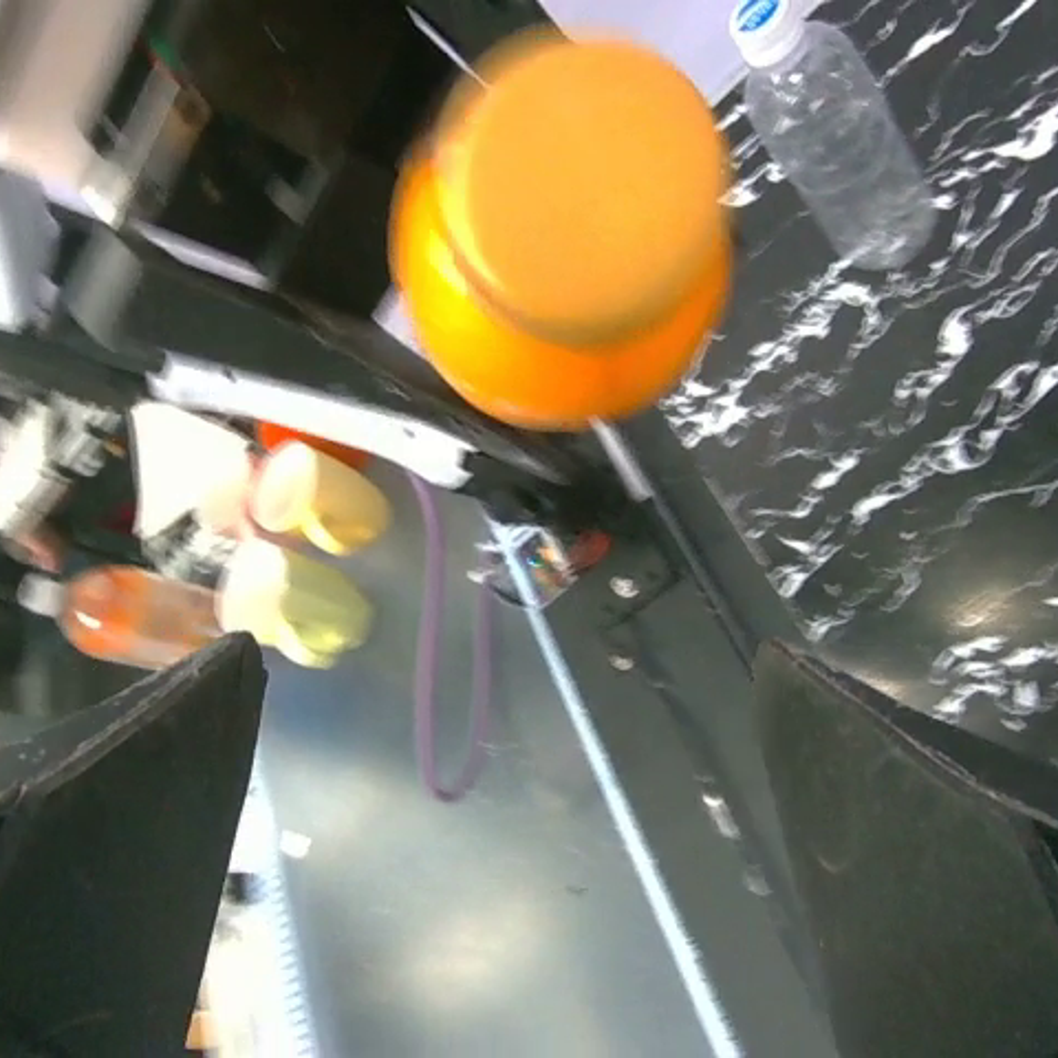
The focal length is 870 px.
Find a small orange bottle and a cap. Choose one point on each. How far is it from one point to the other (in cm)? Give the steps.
Small orange bottle: pixel (126, 616), depth ≈ 80.6 cm
Cap: pixel (761, 49), depth ≈ 43.4 cm
Difference across the image ≈ 58.3 cm
Depth difference = 80.6 − 43.4 = 37.2 cm
Distance = √(difference across the image² + depth difference²) = √(58.3² + 37.2²) = 69.2 cm
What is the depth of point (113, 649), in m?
0.82
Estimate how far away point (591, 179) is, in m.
0.11
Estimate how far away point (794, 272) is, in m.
0.62
